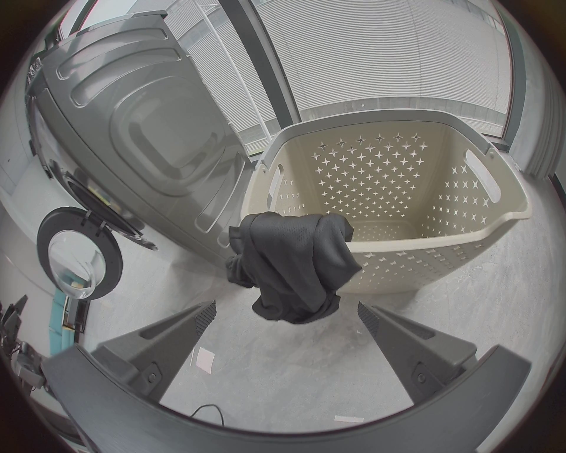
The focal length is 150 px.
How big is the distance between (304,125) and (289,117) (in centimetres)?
42.6

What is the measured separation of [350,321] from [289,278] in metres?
0.317

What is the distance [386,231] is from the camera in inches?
16.87

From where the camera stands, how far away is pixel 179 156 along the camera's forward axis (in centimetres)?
27.4

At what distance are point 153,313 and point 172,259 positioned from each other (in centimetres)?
43.2

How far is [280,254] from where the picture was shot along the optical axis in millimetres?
136

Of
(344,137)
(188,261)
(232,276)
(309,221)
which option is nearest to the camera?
(309,221)

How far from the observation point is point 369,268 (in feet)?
0.677

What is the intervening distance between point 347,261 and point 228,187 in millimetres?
389

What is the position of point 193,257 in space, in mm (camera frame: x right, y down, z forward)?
(-231, 82, 356)

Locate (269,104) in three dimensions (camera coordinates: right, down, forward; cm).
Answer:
(-6.4, -58.2, 61.7)

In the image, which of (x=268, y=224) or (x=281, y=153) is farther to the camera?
(x=281, y=153)

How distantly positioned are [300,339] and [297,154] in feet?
1.523

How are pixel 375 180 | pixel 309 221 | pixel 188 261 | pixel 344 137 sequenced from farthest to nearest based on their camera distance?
pixel 188 261 > pixel 375 180 > pixel 344 137 > pixel 309 221

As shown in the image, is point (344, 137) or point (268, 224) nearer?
point (268, 224)

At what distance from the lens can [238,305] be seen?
1.555 ft

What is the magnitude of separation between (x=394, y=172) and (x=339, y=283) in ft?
1.023

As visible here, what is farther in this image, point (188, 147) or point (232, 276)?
point (188, 147)

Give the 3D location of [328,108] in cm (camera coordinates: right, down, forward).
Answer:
(22.5, -58.1, 62.9)

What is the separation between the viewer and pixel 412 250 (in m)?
0.123

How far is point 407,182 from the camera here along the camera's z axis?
30.5 centimetres

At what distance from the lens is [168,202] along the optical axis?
0.256 metres

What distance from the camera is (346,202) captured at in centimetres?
42.1
